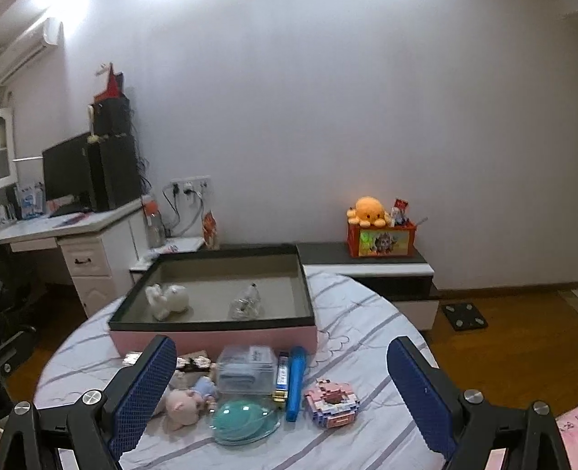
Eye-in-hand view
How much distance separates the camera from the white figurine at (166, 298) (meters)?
Depth: 0.397 m.
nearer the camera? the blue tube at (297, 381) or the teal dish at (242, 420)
That would be the teal dish.
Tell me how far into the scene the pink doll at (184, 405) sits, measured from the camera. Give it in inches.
About 8.7 in.
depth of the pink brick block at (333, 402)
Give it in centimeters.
Depth: 24.0 cm.
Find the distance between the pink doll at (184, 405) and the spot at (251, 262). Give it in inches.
Approximately 13.0 in.
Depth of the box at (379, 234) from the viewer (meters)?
I'd say 1.285 m.
